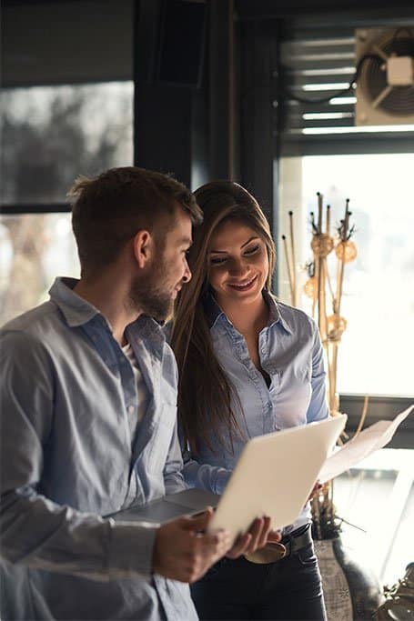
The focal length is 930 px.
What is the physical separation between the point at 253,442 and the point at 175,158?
1.96 meters

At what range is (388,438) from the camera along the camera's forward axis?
6.91 ft

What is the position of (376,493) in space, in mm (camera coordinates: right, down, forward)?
(595, 643, 3279)

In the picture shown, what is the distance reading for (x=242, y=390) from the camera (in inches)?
86.5

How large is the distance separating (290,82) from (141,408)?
190cm

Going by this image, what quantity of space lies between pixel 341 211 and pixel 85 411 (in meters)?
1.89

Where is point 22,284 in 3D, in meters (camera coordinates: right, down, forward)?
(-0.70, -0.10, 3.55)

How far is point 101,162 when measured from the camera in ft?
11.3

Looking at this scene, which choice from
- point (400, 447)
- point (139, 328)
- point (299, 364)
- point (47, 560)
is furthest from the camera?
point (400, 447)

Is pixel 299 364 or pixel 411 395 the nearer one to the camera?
pixel 299 364

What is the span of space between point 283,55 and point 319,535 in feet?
5.51

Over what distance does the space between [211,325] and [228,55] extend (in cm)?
140

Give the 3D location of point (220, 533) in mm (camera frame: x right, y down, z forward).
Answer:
(22, 361, 1510)

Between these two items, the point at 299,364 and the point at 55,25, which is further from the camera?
the point at 55,25

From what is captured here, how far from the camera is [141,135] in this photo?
3.32 metres

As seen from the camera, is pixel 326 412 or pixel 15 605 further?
pixel 326 412

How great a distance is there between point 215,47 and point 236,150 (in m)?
0.37

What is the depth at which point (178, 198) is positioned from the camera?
179 centimetres

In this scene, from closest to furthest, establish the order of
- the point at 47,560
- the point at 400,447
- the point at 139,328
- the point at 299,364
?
the point at 47,560
the point at 139,328
the point at 299,364
the point at 400,447

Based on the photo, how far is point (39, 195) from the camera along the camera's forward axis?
3.52m

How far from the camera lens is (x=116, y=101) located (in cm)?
343

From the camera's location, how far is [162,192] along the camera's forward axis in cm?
177

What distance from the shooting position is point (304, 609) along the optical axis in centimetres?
213
